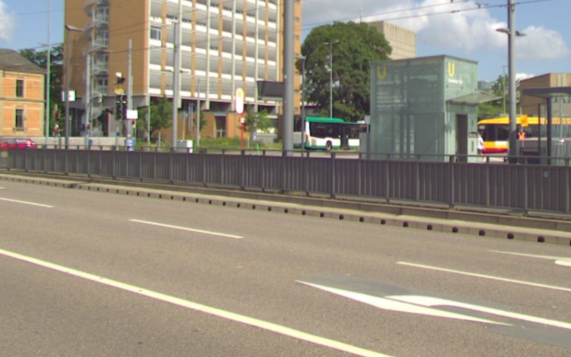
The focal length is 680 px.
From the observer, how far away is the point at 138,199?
1686 cm

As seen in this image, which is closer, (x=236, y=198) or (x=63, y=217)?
(x=63, y=217)

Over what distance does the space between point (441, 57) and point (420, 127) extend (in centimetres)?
270

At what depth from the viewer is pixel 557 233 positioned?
9.68 m

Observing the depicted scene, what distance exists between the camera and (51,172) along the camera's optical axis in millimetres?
22468

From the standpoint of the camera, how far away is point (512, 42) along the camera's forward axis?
21.8m

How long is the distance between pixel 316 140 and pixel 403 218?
5230 centimetres

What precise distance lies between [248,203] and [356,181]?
2727 mm

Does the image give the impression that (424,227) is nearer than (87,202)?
Yes

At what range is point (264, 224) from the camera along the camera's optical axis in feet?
38.7

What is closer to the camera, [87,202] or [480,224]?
[480,224]

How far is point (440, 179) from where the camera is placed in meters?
11.8

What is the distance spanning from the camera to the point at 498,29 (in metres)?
21.3

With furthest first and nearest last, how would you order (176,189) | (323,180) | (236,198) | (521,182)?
(176,189)
(236,198)
(323,180)
(521,182)

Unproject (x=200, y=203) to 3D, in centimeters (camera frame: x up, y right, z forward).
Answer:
(-53, -189, 1583)

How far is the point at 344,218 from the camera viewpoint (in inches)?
497

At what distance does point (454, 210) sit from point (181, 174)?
8085 millimetres

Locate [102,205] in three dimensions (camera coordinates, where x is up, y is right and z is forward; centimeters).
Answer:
(-54, -389, 1526)

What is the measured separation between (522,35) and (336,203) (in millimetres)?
12457

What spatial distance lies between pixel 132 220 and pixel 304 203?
353 cm

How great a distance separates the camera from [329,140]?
2585 inches

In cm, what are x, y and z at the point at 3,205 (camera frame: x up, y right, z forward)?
(-50, -574, 1474)

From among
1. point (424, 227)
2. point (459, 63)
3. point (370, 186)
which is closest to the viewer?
point (424, 227)
